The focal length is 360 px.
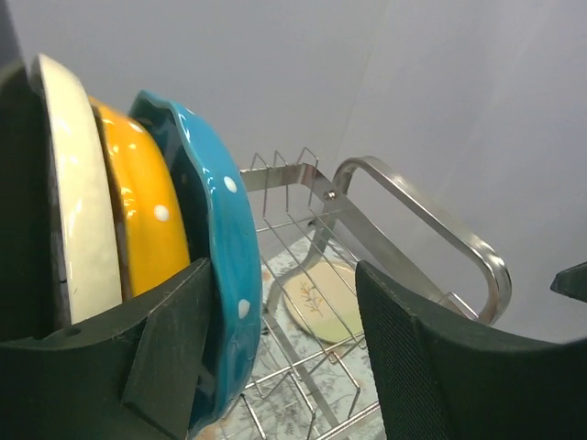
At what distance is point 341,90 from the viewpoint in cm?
70.0

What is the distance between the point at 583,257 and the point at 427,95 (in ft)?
1.232

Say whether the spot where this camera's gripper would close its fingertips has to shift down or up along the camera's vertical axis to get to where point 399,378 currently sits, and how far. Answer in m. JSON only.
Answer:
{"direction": "down", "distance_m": 0.021}

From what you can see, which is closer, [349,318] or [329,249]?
[349,318]

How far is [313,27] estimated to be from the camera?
0.552 meters

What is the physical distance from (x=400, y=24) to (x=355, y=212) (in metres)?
0.461

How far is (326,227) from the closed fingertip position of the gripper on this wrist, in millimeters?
276

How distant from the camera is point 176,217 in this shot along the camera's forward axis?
137mm

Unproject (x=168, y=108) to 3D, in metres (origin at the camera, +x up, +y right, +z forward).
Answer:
(0.054, -0.055, 0.167)

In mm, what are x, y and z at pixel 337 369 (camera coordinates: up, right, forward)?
(-257, 91, 629)

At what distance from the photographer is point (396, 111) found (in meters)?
0.705

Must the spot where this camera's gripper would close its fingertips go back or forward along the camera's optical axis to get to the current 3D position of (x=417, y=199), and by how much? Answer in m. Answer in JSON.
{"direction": "forward", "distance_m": 0.160}

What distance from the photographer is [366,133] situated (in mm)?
768

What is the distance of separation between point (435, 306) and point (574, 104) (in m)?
0.610

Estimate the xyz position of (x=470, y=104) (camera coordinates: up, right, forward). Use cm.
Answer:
(20.5, 31.7, 61.6)

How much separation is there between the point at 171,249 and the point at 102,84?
1.064 feet

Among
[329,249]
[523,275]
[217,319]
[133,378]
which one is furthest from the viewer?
[329,249]

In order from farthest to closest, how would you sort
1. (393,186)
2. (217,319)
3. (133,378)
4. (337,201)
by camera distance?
(337,201) → (393,186) → (217,319) → (133,378)

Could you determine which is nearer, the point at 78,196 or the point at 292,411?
the point at 78,196

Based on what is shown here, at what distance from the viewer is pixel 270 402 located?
0.564m

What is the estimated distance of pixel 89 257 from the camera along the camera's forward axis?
10.8 centimetres

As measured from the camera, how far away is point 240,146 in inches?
22.59

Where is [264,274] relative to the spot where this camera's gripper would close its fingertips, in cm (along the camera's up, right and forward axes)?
(-9.0, -4.5, 61.5)

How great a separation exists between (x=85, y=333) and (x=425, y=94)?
2.320 feet

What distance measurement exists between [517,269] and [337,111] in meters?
0.455

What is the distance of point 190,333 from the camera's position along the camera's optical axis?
11.5cm

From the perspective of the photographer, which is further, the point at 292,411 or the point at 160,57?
the point at 292,411
